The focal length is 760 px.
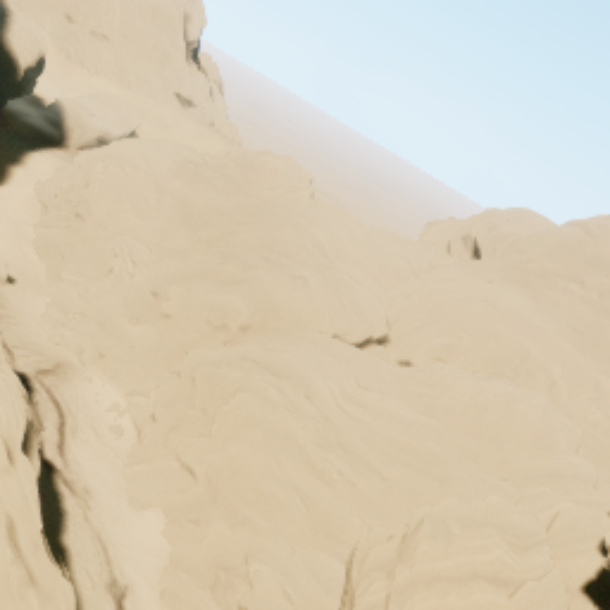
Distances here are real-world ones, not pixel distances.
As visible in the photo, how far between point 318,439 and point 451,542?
19.4 meters

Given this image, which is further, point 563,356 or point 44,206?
point 44,206

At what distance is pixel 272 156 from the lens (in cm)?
6051

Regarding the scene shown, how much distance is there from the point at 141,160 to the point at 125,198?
403cm

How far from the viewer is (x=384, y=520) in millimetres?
36837

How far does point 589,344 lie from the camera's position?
1932 inches

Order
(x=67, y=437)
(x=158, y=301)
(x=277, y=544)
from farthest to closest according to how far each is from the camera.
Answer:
(x=158, y=301)
(x=67, y=437)
(x=277, y=544)

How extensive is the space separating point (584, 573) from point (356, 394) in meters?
22.9

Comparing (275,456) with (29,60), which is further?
(29,60)

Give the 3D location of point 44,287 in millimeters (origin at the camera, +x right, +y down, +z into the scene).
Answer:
(-19324, -1324, 54051)

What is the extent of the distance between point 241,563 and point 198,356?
38.4ft

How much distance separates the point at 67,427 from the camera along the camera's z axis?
4212 centimetres

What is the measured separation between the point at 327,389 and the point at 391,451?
13.5 feet

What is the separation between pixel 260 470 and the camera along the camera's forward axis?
3751cm

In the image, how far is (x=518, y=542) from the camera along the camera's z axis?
62.1 feet

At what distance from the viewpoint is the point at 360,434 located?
3928 cm

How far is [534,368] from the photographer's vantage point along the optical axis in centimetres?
4705

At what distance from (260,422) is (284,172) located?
87.5 ft

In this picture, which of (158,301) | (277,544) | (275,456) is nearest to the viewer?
(277,544)

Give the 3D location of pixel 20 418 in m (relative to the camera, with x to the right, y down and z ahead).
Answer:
(-11.39, 4.44, 29.68)

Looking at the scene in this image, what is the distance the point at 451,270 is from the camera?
53.4 metres

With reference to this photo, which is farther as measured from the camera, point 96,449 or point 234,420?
point 96,449

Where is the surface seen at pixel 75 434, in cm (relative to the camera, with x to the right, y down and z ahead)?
(-1289, 703, 4202)
